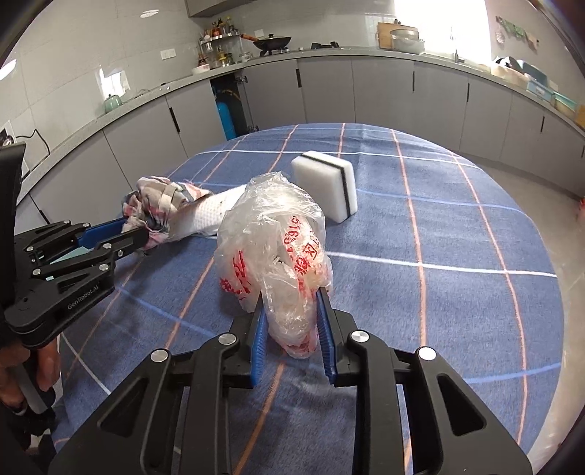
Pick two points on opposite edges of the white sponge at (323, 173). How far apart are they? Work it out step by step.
Real size ≈ 7.4 cm
Endpoints: (304, 153), (357, 210)
Size in the image = sqrt((357 - 304)^2 + (210 - 153)^2) = 78 px
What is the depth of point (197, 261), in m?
0.203
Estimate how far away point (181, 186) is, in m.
0.190
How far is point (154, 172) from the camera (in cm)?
90.9
